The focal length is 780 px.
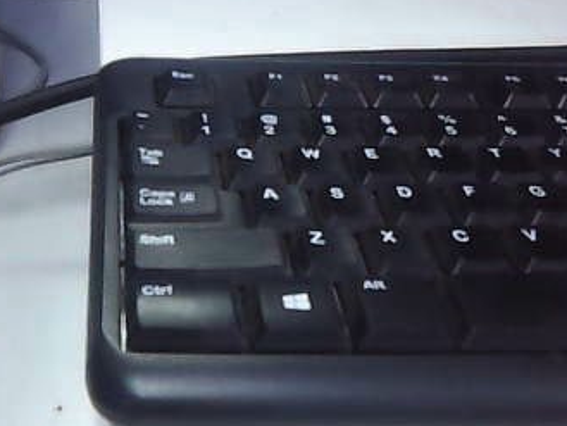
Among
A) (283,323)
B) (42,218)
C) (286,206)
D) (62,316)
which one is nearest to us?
(283,323)

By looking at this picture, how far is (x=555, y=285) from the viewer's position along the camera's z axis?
0.656 ft

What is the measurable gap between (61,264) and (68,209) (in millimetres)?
36

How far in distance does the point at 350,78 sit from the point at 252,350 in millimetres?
128

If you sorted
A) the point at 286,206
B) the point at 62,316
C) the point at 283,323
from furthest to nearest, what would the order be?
the point at 62,316, the point at 286,206, the point at 283,323

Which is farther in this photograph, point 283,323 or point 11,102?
point 11,102

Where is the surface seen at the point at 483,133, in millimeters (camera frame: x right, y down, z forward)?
(62, -24, 252)

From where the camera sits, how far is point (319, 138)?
24.0cm

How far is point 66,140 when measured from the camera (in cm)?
37.0

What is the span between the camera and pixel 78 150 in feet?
1.184

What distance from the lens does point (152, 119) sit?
0.786 feet

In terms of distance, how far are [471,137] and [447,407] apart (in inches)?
4.02

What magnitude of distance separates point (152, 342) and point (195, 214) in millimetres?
44

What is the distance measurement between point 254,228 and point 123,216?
0.114 feet

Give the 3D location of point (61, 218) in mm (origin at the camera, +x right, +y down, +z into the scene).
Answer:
(-92, 2, 319)

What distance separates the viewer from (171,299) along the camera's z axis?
0.590ft

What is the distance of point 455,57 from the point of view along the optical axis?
304mm

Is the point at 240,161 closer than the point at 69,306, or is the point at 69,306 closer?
the point at 240,161

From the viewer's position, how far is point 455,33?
0.374 metres

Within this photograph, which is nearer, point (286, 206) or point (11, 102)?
point (286, 206)

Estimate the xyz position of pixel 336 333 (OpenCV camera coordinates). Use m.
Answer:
(0.012, 0.028, 0.179)

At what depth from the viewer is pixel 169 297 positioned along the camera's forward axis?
18.0cm

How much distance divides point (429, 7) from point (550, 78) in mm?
122
